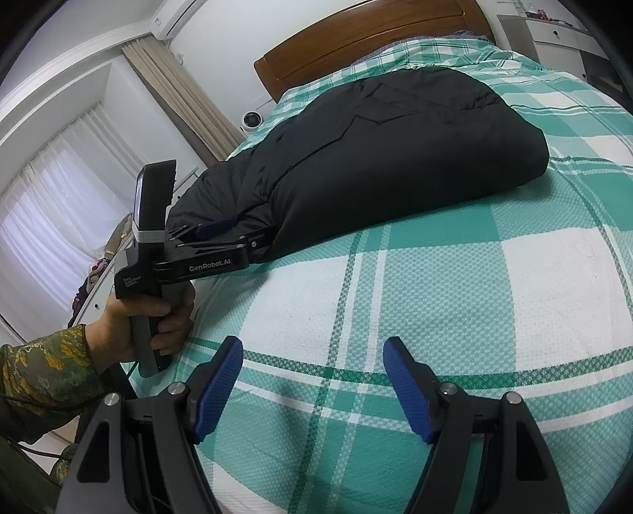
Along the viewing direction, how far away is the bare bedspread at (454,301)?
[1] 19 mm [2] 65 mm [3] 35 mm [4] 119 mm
4
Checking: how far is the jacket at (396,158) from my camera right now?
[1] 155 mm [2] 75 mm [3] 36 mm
1
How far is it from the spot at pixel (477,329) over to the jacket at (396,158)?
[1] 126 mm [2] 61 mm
1
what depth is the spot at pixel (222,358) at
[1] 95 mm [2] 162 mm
1
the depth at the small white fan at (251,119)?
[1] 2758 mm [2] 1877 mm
2
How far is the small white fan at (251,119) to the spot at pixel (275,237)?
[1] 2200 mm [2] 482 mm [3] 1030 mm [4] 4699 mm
1
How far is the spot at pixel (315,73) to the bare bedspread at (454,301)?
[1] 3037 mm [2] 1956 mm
2
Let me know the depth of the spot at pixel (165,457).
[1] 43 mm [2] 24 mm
1
